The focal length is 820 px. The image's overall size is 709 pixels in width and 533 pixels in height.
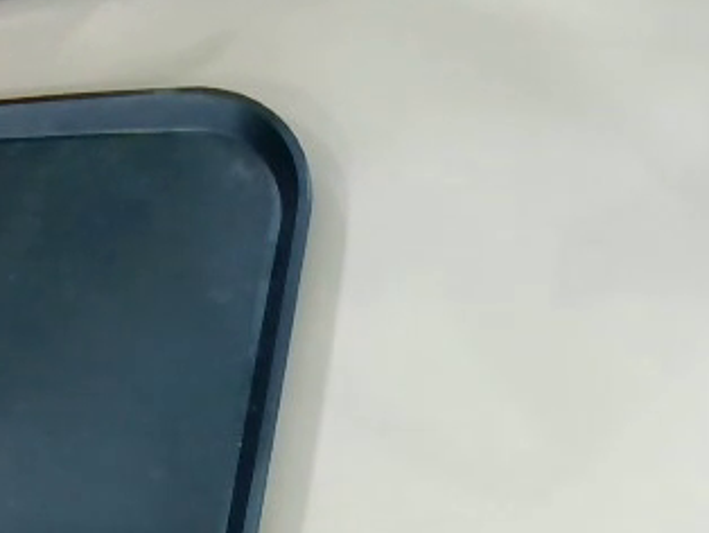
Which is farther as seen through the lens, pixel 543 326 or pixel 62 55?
pixel 62 55

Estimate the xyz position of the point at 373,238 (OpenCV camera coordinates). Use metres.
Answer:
(0.008, -0.011, 0.317)

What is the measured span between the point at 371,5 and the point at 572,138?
0.371 ft

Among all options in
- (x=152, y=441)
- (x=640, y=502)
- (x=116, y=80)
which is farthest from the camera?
(x=116, y=80)

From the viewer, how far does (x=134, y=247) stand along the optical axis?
327mm

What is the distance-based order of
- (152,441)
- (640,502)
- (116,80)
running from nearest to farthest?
(640,502) → (152,441) → (116,80)

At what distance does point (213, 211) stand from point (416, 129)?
90 millimetres

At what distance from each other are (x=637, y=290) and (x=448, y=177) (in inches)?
3.38

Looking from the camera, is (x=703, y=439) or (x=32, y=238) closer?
(x=703, y=439)

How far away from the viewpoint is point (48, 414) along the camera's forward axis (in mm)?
301

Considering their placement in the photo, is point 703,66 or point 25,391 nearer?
point 25,391

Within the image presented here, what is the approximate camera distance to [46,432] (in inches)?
11.74

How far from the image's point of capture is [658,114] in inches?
12.77

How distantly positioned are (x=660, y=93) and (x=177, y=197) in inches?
8.20

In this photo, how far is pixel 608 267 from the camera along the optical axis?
299 millimetres

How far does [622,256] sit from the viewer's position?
0.300 metres

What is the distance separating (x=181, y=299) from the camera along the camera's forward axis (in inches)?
12.35

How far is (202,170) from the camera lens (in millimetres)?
338

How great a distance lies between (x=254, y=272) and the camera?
31.4 centimetres

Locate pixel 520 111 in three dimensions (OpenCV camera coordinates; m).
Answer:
(0.069, -0.065, 0.333)

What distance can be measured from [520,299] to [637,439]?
0.067 m

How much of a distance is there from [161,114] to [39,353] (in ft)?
0.381

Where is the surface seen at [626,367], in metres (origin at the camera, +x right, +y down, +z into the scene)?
(0.098, 0.034, 0.282)
